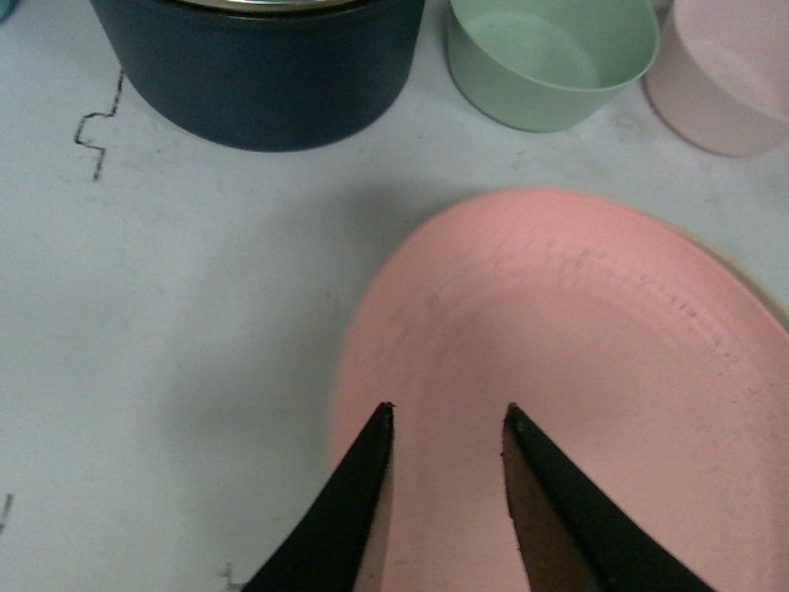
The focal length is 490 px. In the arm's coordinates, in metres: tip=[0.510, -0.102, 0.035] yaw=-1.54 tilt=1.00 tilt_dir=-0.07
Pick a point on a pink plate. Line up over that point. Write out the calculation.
Pink plate: at (551, 301)
Where the gripper would land: (368, 474)
Offset right in the image ≈ 0.085 m
Offset up in the image ≈ 0.080 m
Image right, in the arm's axes = (cos(yaw), sin(yaw)) = (cos(-1.54), sin(-1.54)) = (0.031, -1.000)
Image up, in the arm's axes = (-sin(yaw), cos(yaw)) = (1.000, 0.031)
Move = offset right × image right + offset up × image up = 0.085 × (0.031, -1.000) + 0.080 × (1.000, 0.031) = (0.083, -0.083) m
Target = tip + move = (0.510, -0.102) + (0.083, -0.083) = (0.593, -0.185) m
Length of the move = √(0.083² + (-0.083)²) = 0.117 m
Already lined up (within 0.02 m)? 0.117 ≥ 0.02, so no
